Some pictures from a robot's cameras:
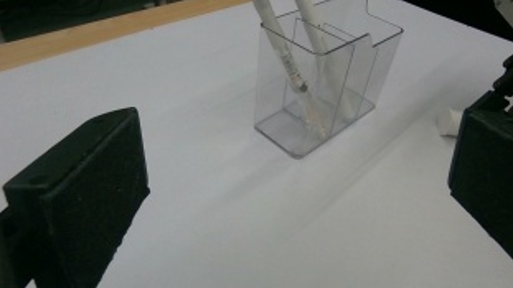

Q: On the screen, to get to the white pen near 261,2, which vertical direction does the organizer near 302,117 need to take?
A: up
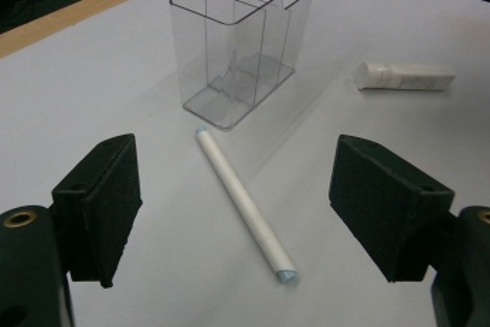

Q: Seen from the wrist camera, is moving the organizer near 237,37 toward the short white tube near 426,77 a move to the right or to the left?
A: right
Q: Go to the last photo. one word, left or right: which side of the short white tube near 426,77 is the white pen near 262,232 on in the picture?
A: left
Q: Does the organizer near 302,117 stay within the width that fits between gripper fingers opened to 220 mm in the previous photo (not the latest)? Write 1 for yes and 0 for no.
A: 1
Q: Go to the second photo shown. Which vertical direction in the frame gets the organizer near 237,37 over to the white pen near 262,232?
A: down
